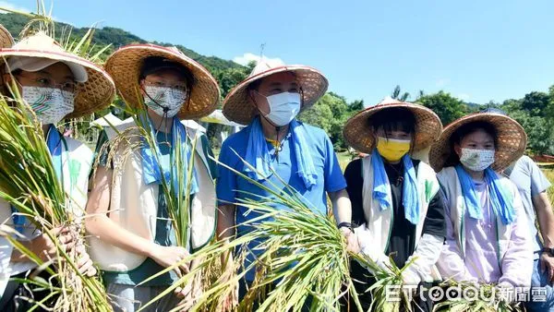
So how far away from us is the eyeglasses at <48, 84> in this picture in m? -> That's 1.44 m.
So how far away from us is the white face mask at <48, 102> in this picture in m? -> That's 1.42 m.
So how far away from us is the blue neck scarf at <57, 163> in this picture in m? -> That's 1.41 m.
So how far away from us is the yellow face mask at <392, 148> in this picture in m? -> That's 1.76 m.
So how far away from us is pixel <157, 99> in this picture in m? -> That's 1.53 m.
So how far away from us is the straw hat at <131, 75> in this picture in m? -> That's 1.72 m.
